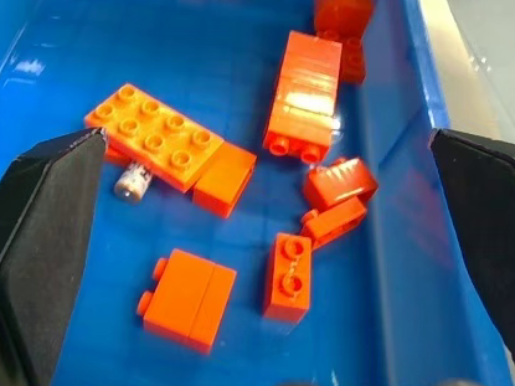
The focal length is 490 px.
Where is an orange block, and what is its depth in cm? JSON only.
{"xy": [288, 262], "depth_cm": 19.6}
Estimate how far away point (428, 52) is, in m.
0.218
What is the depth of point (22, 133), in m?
0.240
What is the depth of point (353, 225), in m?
0.222
